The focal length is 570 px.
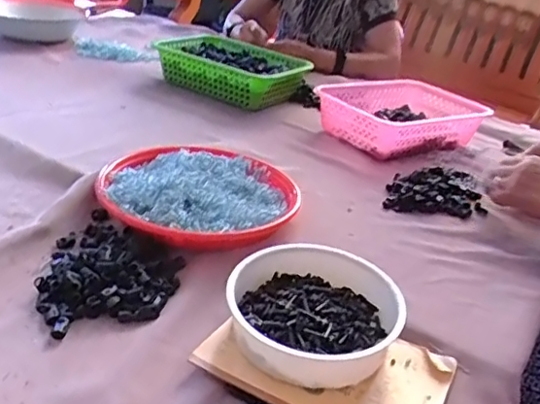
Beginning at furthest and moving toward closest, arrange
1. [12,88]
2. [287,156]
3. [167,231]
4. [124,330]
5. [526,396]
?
1. [12,88]
2. [287,156]
3. [526,396]
4. [167,231]
5. [124,330]

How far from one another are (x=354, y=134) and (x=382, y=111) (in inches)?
7.82

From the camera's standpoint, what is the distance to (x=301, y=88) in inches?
46.74

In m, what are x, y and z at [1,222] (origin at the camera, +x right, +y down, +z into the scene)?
(-0.318, 0.025, 0.676)

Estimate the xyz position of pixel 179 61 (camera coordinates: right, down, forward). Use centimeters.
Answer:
(-18.2, -28.1, 114.2)

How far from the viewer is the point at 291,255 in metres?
0.60

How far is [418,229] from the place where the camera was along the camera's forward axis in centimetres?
77.6

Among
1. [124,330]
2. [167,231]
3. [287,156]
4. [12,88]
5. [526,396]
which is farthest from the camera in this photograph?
[12,88]

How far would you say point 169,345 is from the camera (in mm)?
526

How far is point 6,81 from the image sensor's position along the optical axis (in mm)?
1075

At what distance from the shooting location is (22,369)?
0.48 metres

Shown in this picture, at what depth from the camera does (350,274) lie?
0.60 m

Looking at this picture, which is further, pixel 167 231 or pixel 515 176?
pixel 515 176

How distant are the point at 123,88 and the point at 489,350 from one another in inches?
31.30

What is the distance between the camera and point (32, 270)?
61.2 centimetres

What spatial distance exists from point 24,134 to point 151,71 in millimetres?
436

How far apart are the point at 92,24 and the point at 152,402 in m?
1.27

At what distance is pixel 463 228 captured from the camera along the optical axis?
0.81 meters

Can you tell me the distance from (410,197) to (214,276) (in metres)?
0.35

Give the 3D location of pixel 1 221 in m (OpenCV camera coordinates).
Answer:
(-0.319, 0.024, 0.677)

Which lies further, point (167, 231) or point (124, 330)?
point (167, 231)

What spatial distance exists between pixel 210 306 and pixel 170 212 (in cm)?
13.8

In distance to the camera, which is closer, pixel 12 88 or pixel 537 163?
pixel 537 163
